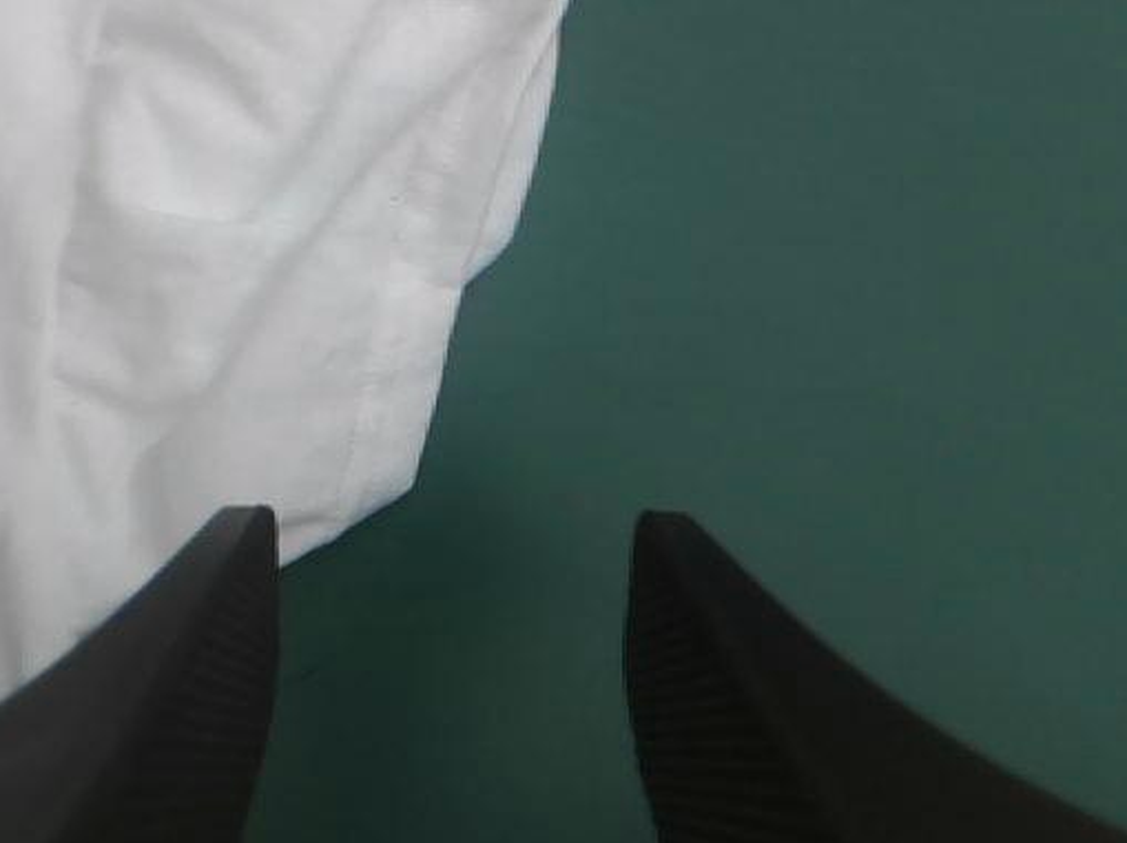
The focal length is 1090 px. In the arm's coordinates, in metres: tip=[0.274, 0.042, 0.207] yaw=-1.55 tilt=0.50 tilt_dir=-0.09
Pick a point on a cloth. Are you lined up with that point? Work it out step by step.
Cloth: pixel (140, 131)
Spot straight below the gripper: (411, 517)
Offset right in the picture ≈ -0.061 m
Offset up in the picture ≈ 0.083 m
Picture right, in the arm's axes = (cos(yaw), sin(yaw)) = (cos(-1.55), sin(-1.55)) = (0.021, -1.000)
Picture up, in the arm's axes = (-sin(yaw), cos(yaw)) = (1.000, 0.021)
Move = offset right × picture right + offset up × picture up = -0.061 × (0.021, -1.000) + 0.083 × (1.000, 0.021) = (0.082, 0.063) m
Target = tip + move = (0.274, 0.042) + (0.082, 0.063) = (0.356, 0.105) m
Distance to move = √(0.082² + 0.063²) = 0.103 m
Lined up (within 0.02 m)? 0.103 ≥ 0.02, so no
